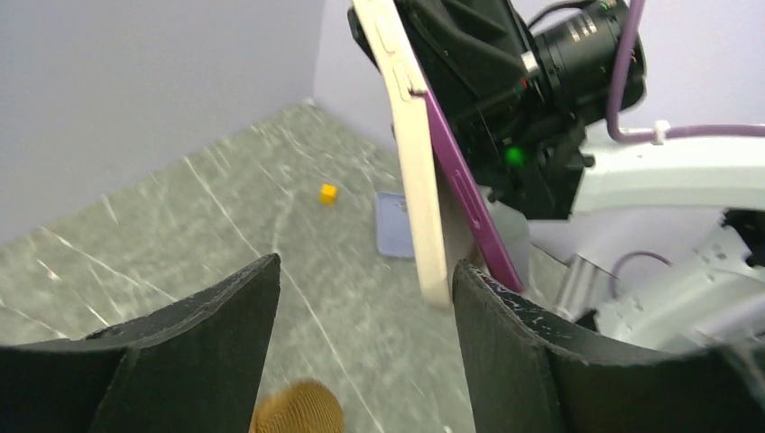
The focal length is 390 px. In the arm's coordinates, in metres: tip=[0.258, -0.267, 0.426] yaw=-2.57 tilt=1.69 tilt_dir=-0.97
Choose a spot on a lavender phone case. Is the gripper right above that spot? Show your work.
Lavender phone case: pixel (453, 164)
Where the gripper would land: (324, 384)
Offset right in the image ≈ 0.018 m
Offset up in the image ≈ 0.008 m
Image right, in the arm's axes = (cos(yaw), sin(yaw)) = (cos(-2.57), sin(-2.57)) = (-0.841, -0.541)
Image up, in the arm's axes = (-sin(yaw), cos(yaw)) = (0.541, -0.841)
Move = offset right · image right + offset up · image up = 0.018 · (-0.841, -0.541) + 0.008 · (0.541, -0.841) = (-0.011, -0.016) m
Target = tip + move = (0.258, -0.267) + (-0.011, -0.016) = (0.247, -0.283) m
Length of the move = √((-0.011)² + (-0.016)²) = 0.019 m
Lined up (within 0.02 m)? 0.019 < 0.02, so yes
